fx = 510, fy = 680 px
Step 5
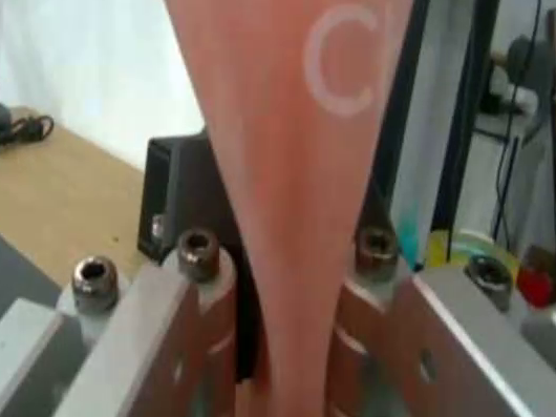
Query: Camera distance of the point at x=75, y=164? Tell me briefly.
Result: The camera is 28.3 in from the point at x=75, y=164.
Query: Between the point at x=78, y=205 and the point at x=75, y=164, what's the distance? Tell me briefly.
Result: Looks like 5.0 in.
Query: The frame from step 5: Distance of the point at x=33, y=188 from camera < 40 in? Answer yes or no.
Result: yes
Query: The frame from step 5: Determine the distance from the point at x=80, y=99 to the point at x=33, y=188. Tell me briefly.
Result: Looks like 10.5 in.
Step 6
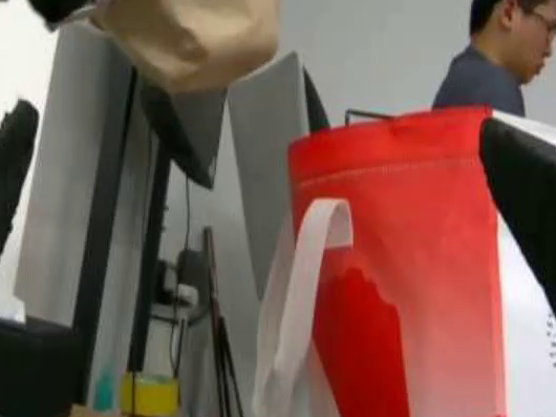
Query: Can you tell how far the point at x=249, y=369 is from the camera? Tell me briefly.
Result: 114.4 in, roughly.
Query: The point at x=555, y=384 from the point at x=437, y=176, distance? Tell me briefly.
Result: ~4.1 in
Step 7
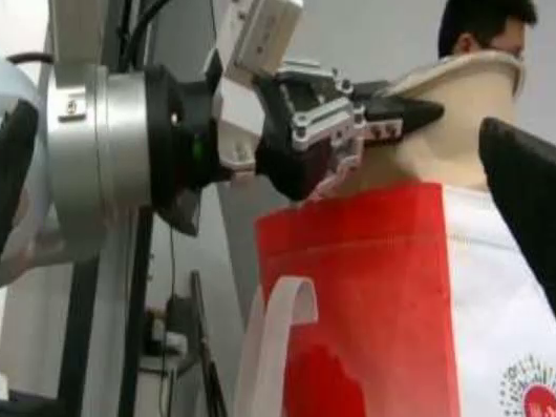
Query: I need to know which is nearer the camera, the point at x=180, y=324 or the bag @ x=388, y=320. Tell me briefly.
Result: The bag @ x=388, y=320 is the nearer one.
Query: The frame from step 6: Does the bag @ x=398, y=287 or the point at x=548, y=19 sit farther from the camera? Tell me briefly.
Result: The point at x=548, y=19 is the farther one.
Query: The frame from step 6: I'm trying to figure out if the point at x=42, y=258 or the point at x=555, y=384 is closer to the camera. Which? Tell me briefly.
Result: The point at x=555, y=384 sits closer.
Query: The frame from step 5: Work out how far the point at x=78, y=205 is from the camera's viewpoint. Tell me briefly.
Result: That's 24.0 in.
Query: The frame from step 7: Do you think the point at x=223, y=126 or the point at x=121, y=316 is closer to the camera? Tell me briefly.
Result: The point at x=223, y=126 is closer to the camera.
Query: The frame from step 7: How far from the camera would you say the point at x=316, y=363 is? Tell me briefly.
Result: The point at x=316, y=363 sits about 14.4 in away.
